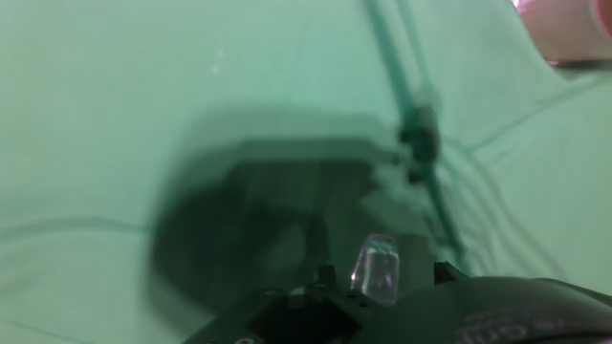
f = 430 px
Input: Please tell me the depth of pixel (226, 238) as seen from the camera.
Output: approx. 11.6 inches
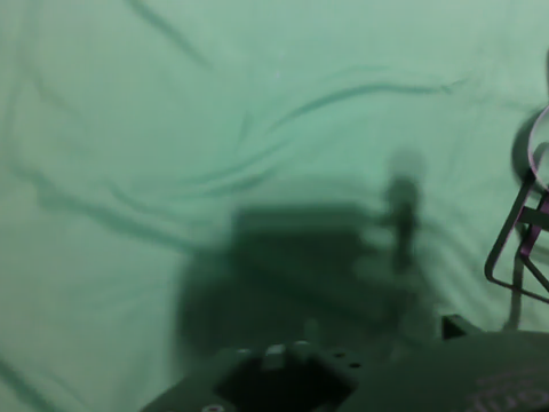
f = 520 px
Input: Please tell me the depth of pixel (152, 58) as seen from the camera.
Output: approx. 15.6 inches
